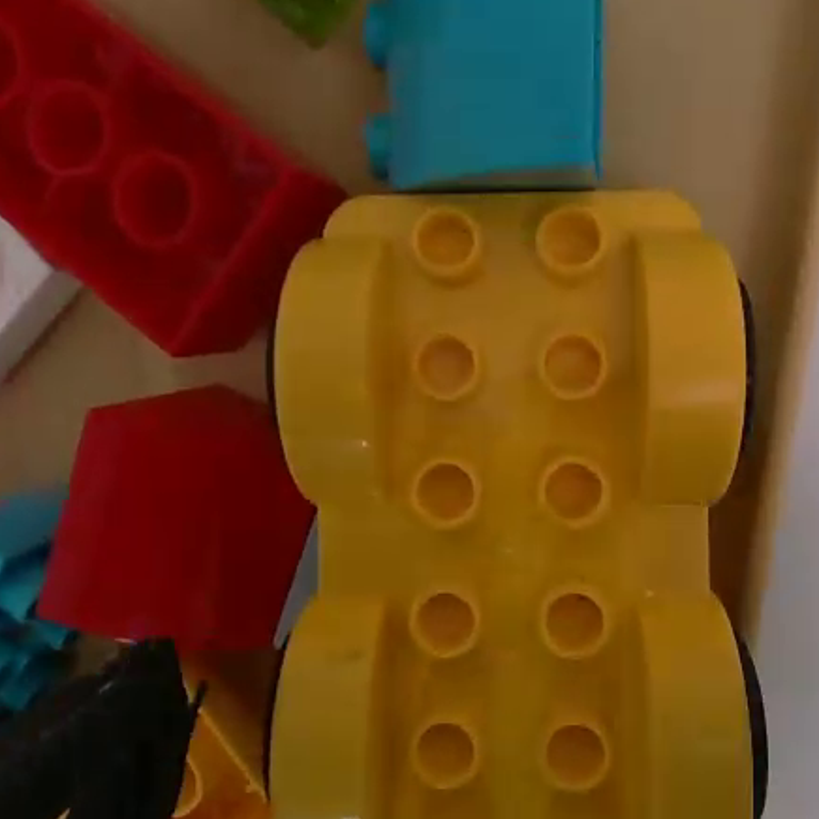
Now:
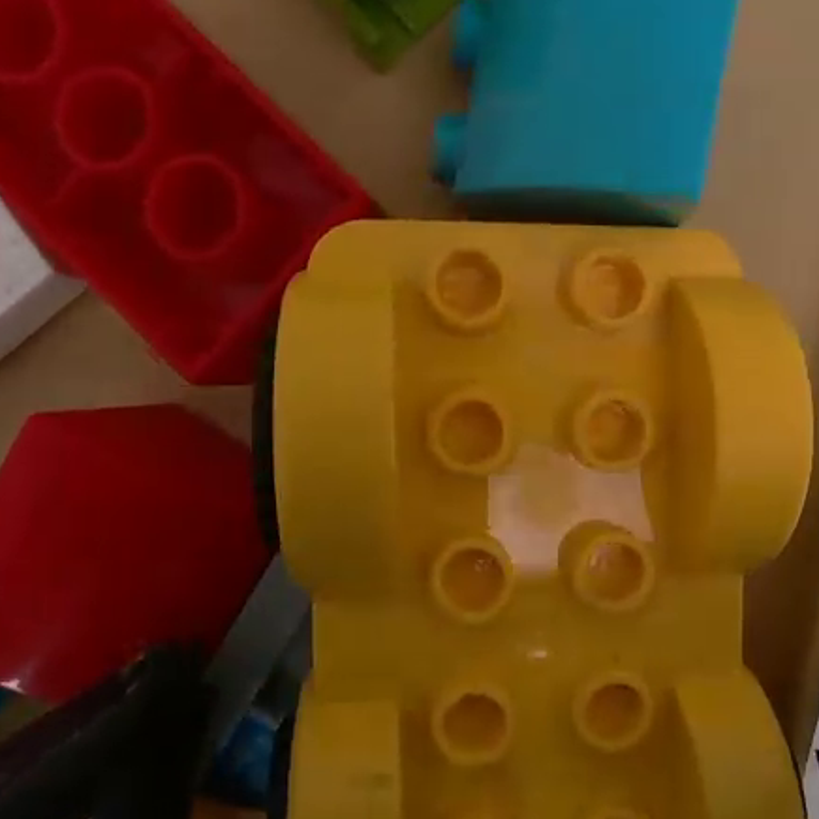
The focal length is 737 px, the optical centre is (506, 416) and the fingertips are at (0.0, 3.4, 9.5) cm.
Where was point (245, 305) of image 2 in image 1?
[207, 282]
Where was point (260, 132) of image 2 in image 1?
[201, 126]
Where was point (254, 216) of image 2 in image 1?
[206, 203]
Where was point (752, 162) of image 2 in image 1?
[667, 101]
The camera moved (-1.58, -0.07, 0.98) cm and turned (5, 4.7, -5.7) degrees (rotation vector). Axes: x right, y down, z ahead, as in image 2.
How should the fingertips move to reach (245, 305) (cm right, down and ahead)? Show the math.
Match in image 1: (207, 282)
Lens distortion: small
With the camera's turn undone = (207, 282) rotated by (-5, -4.7, 5.7) degrees = (151, 311)
Shift in x = 151 - 245 = -94 px
Pixels from centre = 151 - 506 = -355 px
Depth = (focal length * move right - pixels from centre * move ahead) / shift = (737 * (-1.58) - (-355) * 0.98) / (-94) = (-1164.46 - (-347.9)) / (-94) = -816.56 / (-94) = 8.7 cm
Right of the camera = (x - centre x) * depth / focal length = (245 - 506) * 8.7 / 737 = -3.1 cm
Down from the camera = (y - centre y) * depth / focal length = (305 - 416) * 8.7 / 737 = -1.3 cm
Offset = (right, down, depth) - fingertips = (-3.1, -1.3, 8.7) - (0.0, 3.4, 9.5) = (-3.1, -4.7, -0.8) cm
Would closing now pinch that exact spot? no
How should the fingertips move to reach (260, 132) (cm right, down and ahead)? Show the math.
Match in image 1: (201, 126)
Lens distortion: small
With the camera's turn undone = (201, 126) rotated by (-5, -4.7, 5.7) degrees = (167, 157)
Shift in x = 167 - 260 = -93 px
Pixels from centre = 167 - 506 = -339 px
Depth = (focal length * move right - pixels from centre * move ahead) / shift = (737 * (-1.58) - (-339) * 0.98) / (-93) = (-1164.46 - (-332.22)) / (-93) = -832.24 / (-93) = 8.9 cm
Right of the camera = (x - centre x) * depth / focal length = (260 - 506) * 8.9 / 737 = -3.0 cm
Down from the camera = (y - centre y) * depth / focal length = (132 - 416) * 8.9 / 737 = -3.4 cm
Offset = (right, down, depth) - fingertips = (-3.0, -3.4, 8.9) - (0.0, 3.4, 9.5) = (-3.0, -6.8, -0.6) cm
Would closing now pinch that exact spot? no
